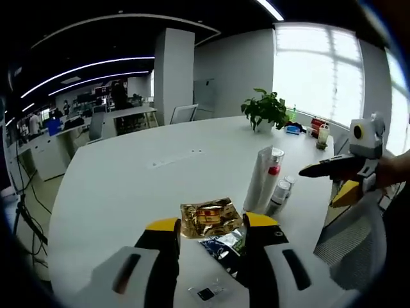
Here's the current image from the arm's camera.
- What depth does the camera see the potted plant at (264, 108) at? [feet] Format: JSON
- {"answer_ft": 2.8}
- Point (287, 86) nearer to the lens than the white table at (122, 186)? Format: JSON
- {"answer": false}
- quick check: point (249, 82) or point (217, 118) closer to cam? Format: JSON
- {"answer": "point (217, 118)"}
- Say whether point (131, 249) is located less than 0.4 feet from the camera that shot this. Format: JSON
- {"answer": true}
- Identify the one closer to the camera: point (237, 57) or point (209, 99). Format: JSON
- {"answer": "point (237, 57)"}
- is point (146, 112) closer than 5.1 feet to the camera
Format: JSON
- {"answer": false}
